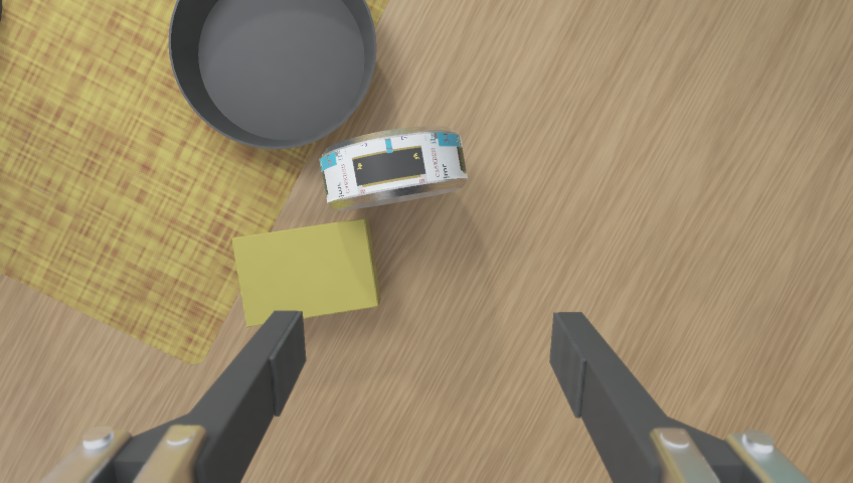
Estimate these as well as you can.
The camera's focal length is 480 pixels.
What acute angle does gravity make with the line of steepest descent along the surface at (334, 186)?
36°

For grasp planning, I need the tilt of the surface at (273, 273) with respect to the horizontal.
0°

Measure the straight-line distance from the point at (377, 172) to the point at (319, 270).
87 mm

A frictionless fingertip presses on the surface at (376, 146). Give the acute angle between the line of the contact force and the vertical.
10°

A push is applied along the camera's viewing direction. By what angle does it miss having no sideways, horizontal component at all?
4°

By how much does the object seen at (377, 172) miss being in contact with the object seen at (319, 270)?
7 mm

